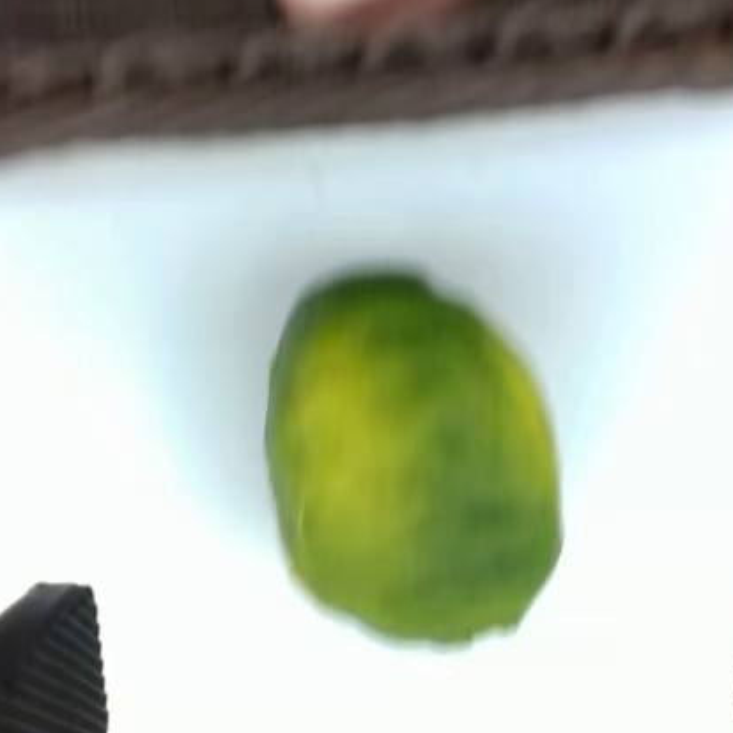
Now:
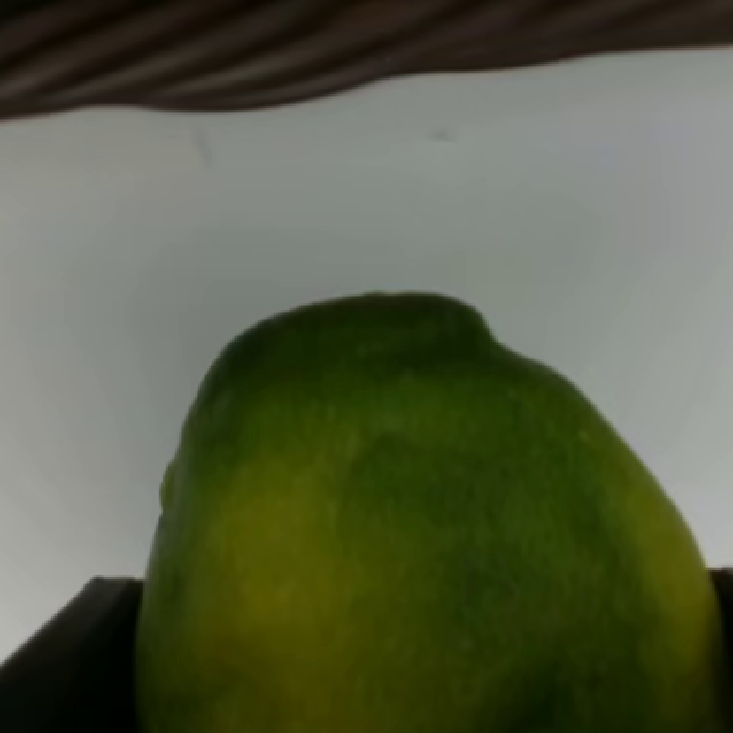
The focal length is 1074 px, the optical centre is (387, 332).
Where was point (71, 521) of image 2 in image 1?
[234, 417]
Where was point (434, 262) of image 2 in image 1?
[481, 249]
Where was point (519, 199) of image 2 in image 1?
[539, 207]
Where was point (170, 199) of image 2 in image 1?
[305, 202]
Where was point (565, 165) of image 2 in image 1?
[571, 185]
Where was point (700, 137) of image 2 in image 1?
[663, 168]
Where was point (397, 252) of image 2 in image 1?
[456, 241]
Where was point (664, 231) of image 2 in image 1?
[639, 231]
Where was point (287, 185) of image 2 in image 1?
[383, 194]
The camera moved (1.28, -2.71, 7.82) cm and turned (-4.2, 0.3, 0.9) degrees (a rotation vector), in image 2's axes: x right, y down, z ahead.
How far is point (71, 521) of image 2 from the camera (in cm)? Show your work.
Match in image 1: (234, 417)
Lens distortion: small
With the camera's turn undone = (234, 417) rotated by (4.2, -0.3, -0.9) degrees = (229, 341)
Shift in y = 341 − 521 = -180 px
Pixels from centre = 341 − 332 = 9 px
Depth = (focal length × move down − pixels from centre × move ahead) / shift = (1074 × (-2.71) − 9 × 7.82) / (-180) = (-2910.54 − 70.38) / (-180) = -2980.92 / (-180) = 16.6 cm
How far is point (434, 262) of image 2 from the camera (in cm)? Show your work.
Match in image 1: (481, 249)
Lens distortion: small
With the camera's turn undone = (481, 249) rotated by (4.2, -0.3, -0.9) degrees = (474, 168)
Shift in y = 168 − 262 = -94 px
Pixels from centre = 168 − 332 = -164 px
Depth = (focal length × move down − pixels from centre × move ahead) / shift = (1074 × (-2.71) − (-164) × 7.82) / (-94) = (-2910.54 − (-1282.48)) / (-94) = -1628.06 / (-94) = 17.3 cm
